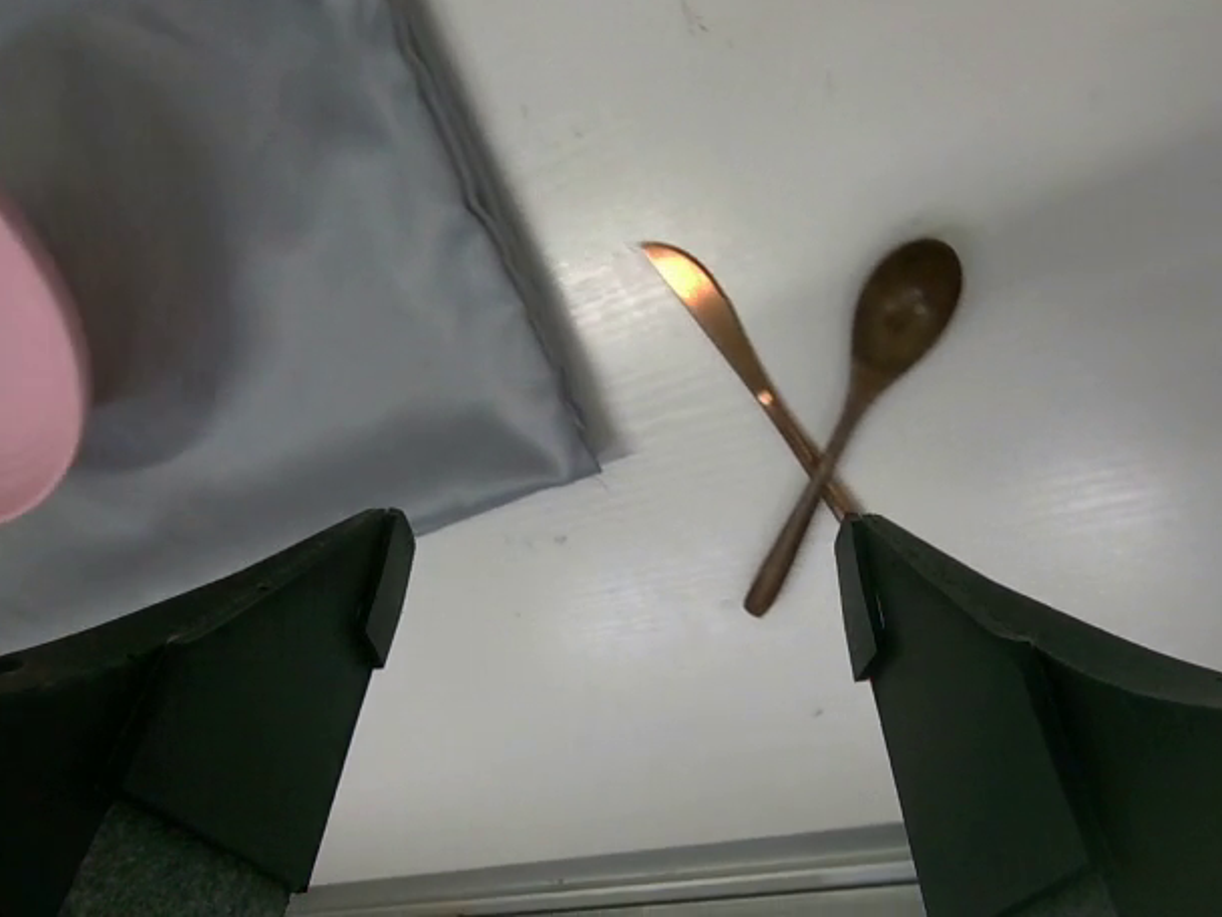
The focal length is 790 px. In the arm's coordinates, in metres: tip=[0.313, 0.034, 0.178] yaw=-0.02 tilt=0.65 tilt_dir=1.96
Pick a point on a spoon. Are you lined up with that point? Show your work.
Spoon: pixel (907, 302)
Going straight down, the gripper lands at: (763, 364)
Error right in the picture ≈ 0.049 m
Error up in the picture ≈ 0.027 m
Picture right, in the arm's axes = (cos(yaw), sin(yaw)) = (cos(-0.02), sin(-0.02)) = (1.000, -0.020)
Picture up, in the arm's axes = (-sin(yaw), cos(yaw)) = (0.020, 1.000)
Move = error right × picture right + error up × picture up = 0.049 × (1.000, -0.020) + 0.027 × (0.020, 1.000) = (0.050, 0.026) m
Target = tip + move = (0.313, 0.034) + (0.050, 0.026) = (0.363, 0.060) m
Length of the move = √(0.050² + 0.026²) = 0.056 m
Lined up (within 0.02 m)? 0.056 ≥ 0.02, so no
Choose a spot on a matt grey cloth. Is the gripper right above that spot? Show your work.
Matt grey cloth: pixel (238, 167)
Going straight down, the gripper lands at: (763, 364)
Error right in the picture ≈ -0.226 m
Error up in the picture ≈ 0.074 m
Picture right, in the arm's axes = (cos(yaw), sin(yaw)) = (cos(-0.02), sin(-0.02)) = (1.000, -0.020)
Picture up, in the arm's axes = (-sin(yaw), cos(yaw)) = (0.020, 1.000)
Move = error right × picture right + error up × picture up = -0.226 × (1.000, -0.020) + 0.074 × (0.020, 1.000) = (-0.225, 0.079) m
Target = tip + move = (0.313, 0.034) + (-0.225, 0.079) = (0.088, 0.113) m
Length of the move = √((-0.225)² + 0.079²) = 0.238 m
Lined up (within 0.02 m)? 0.238 ≥ 0.02, so no
